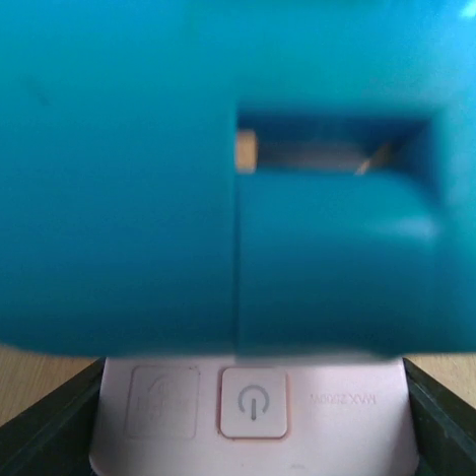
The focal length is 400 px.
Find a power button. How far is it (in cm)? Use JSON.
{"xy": [254, 393], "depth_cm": 7.3}
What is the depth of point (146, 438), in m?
0.07
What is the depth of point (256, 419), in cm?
7.1
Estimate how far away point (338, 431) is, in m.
0.07
